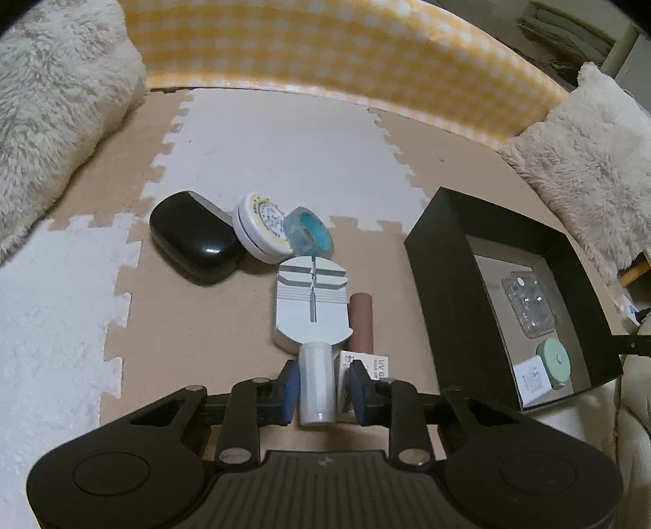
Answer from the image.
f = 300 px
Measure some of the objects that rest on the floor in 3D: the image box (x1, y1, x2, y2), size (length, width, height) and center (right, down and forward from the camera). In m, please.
1. black computer mouse: [149, 191, 246, 284], [0.076, 0.045, 0.030], [-0.092, -0.018, 0.201] m
2. teal tape roll: [283, 207, 334, 258], [0.040, 0.035, 0.033], [-0.013, -0.020, 0.228] m

